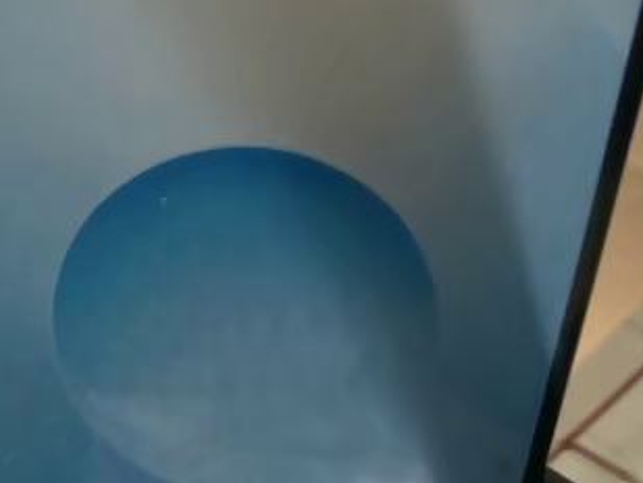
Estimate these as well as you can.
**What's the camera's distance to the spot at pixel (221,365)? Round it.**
Approximately 8 centimetres.

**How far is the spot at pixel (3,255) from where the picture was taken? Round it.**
I'd say 7 centimetres.

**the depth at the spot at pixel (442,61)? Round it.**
The spot at pixel (442,61) sits about 6 centimetres away.

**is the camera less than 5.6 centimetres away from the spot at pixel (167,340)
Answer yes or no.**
No

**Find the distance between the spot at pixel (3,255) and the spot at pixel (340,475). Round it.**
roughly 5 centimetres

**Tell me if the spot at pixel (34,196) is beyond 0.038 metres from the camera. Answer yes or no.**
Yes

